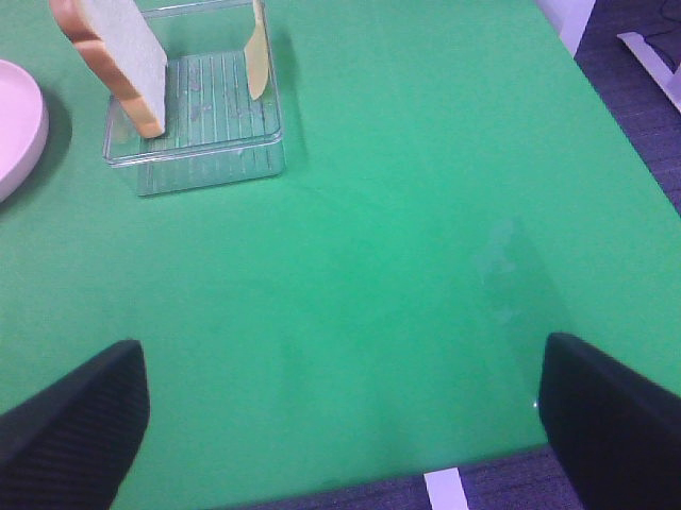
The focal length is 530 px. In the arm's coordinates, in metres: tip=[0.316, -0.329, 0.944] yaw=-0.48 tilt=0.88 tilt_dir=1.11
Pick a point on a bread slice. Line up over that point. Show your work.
Bread slice: pixel (110, 32)
Going straight down, the gripper lands at: (338, 472)
Gap right in the image ~ -0.166 m
Gap up in the image ~ 0.293 m
Image right, in the arm's axes = (cos(yaw), sin(yaw)) = (cos(-0.48), sin(-0.48)) = (0.887, -0.462)
Image up, in the arm's axes = (-sin(yaw), cos(yaw)) = (0.462, 0.887)
Move = gap right * image right + gap up * image up = -0.166 * (0.887, -0.462) + 0.293 * (0.462, 0.887) = (-0.012, 0.337) m
Target = tip + move = (0.316, -0.329) + (-0.012, 0.337) = (0.304, 0.008) m
Length of the move = sqrt((-0.012)**2 + 0.337**2) = 0.337 m
Already lined up (within 0.02 m)? 0.337 >= 0.02, so no
